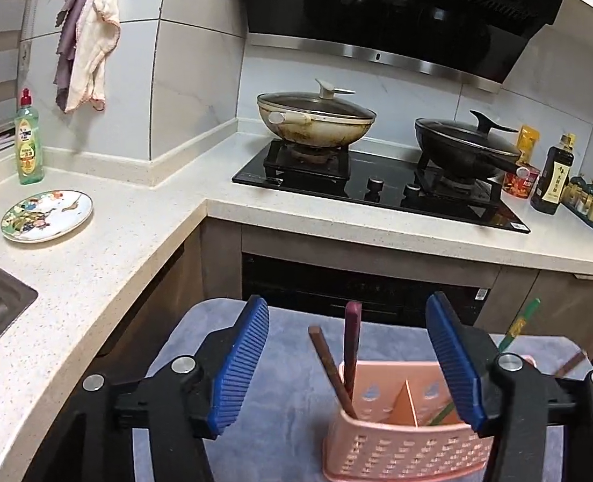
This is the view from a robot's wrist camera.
Q1. Checking: how far is the spot at (159, 51) from the spot at (540, 129), in mm? Use a full sentence.
A1. Between the spot at (159, 51) and the spot at (540, 129), the distance is 1312 mm.

Q2. What's the length of the vector from the spot at (272, 311) to the spot at (496, 270), in mm? Use a full sentence.
A2. The direct distance between the spot at (272, 311) and the spot at (496, 270) works out to 518 mm.

Q3. Who's closer to the camera, the spot at (396, 331) or the spot at (540, 129)? Use a full sentence.
A3. The nearer to the camera, of the spot at (396, 331) and the spot at (540, 129), is the spot at (396, 331).

